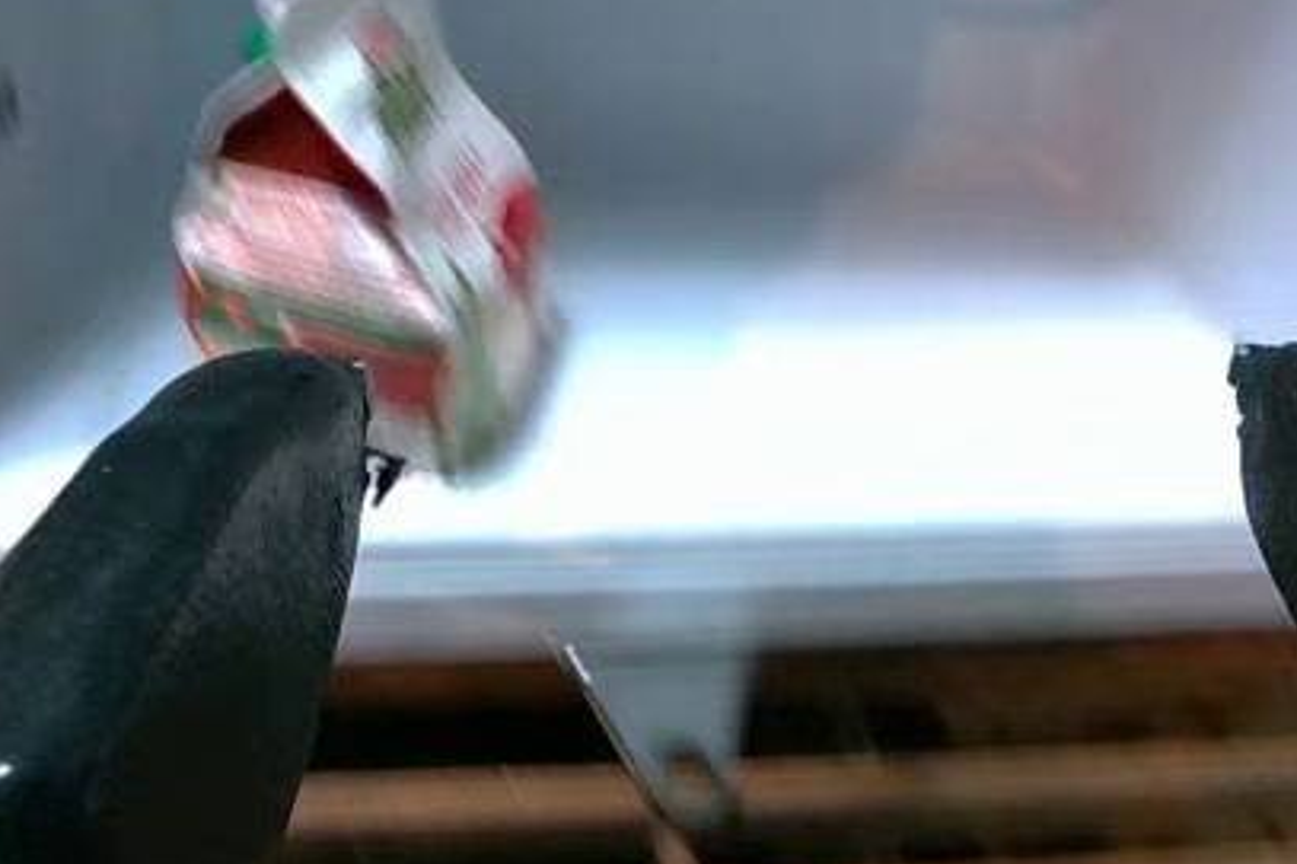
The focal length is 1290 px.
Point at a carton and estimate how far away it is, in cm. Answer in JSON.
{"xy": [364, 237], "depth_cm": 25.1}
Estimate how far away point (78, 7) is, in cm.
34.4
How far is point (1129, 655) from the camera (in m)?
0.291
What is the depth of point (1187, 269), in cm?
38.4
